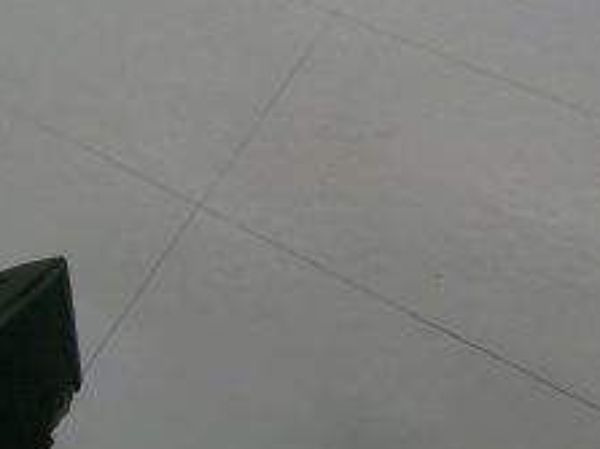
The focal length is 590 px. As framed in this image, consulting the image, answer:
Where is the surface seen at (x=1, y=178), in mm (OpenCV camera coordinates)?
(-102, -15, 201)

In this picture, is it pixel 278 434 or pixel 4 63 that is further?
pixel 4 63

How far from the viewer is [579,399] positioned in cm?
16.2

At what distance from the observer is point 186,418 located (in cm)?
16.4

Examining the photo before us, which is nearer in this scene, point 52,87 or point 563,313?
point 563,313

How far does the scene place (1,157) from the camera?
205mm

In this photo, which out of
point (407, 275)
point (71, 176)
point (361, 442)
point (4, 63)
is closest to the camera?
point (361, 442)

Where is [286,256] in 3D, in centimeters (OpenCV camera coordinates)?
(-0.4, 1.0, 18.4)

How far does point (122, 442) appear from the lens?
162 millimetres

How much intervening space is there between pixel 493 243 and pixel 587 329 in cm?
3.7

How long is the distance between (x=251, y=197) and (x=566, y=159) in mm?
105

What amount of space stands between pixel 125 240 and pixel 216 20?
0.310ft

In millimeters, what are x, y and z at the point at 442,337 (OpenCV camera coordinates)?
(42, 33, 171)

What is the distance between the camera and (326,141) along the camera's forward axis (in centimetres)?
20.1

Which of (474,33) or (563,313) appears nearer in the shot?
(563,313)

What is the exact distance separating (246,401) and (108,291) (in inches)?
2.19

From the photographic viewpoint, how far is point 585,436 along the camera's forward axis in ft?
0.515

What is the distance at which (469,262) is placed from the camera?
0.180 metres

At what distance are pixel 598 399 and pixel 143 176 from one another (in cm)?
15.6

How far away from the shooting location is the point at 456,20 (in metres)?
0.222

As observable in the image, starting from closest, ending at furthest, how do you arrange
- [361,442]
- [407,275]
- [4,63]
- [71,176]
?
[361,442], [407,275], [71,176], [4,63]

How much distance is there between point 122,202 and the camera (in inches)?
7.68
